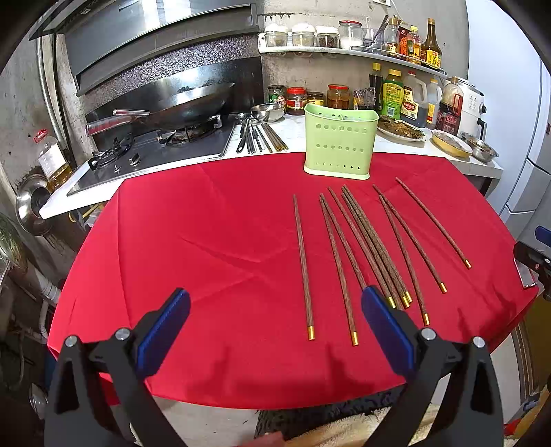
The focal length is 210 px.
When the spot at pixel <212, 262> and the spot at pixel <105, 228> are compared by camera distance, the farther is the spot at pixel <105, 228>.
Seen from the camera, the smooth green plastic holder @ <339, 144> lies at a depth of 0.37 m.
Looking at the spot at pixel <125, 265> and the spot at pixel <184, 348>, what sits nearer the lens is the spot at pixel <184, 348>.
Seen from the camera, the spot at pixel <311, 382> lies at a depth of 0.18 m.
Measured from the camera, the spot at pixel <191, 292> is 0.26 m away.
